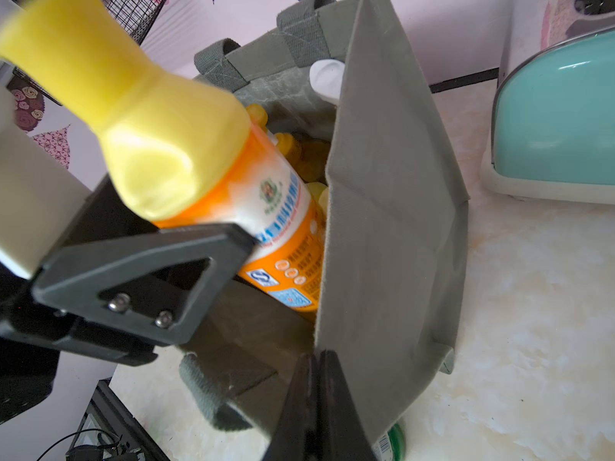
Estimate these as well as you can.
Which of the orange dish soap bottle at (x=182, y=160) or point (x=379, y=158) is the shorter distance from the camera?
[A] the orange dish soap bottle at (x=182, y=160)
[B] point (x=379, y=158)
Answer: A
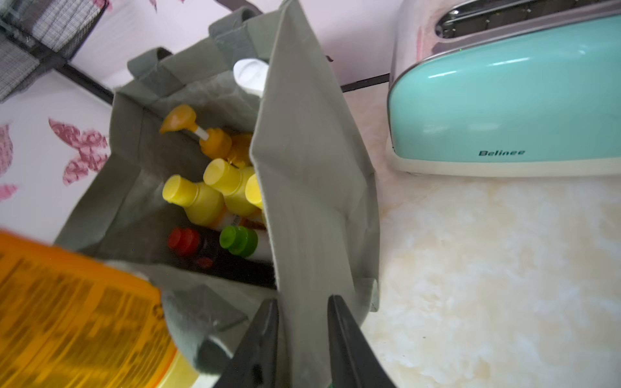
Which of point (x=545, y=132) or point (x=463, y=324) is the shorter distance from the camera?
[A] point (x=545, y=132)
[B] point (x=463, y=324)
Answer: A
